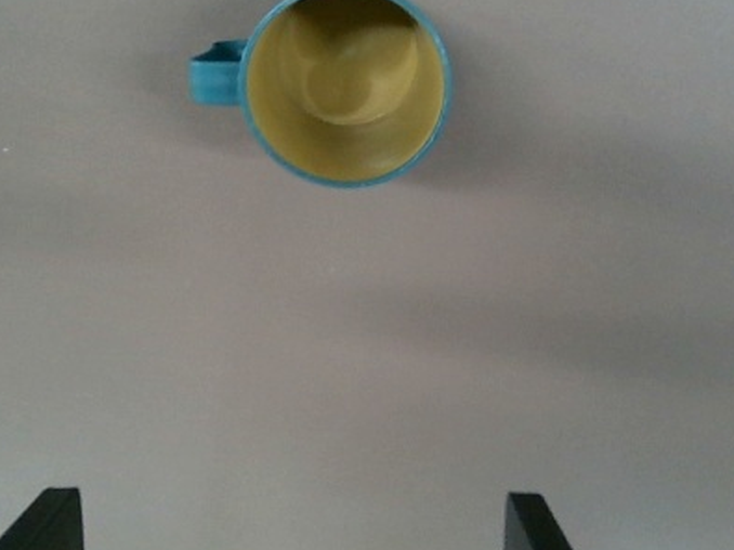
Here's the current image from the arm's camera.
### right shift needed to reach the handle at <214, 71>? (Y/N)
N

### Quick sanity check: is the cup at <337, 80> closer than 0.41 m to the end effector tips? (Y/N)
Y

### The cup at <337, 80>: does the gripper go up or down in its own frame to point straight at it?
up

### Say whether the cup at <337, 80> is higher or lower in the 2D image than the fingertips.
higher

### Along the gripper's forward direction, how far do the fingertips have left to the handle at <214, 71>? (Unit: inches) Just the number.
5.6

